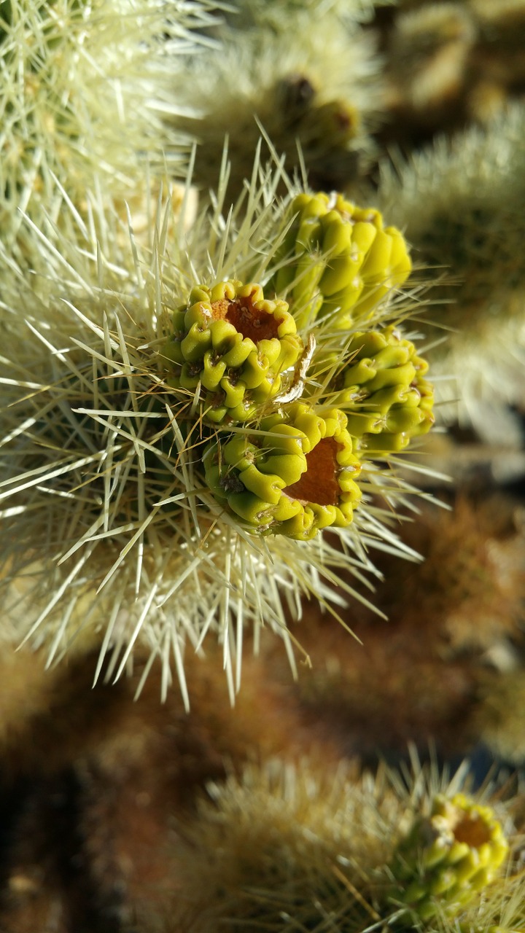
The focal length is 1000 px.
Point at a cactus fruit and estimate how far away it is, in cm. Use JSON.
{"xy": [289, 473], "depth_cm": 16.4}
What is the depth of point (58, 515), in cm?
20.6
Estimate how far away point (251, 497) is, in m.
0.167
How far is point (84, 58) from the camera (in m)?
0.241
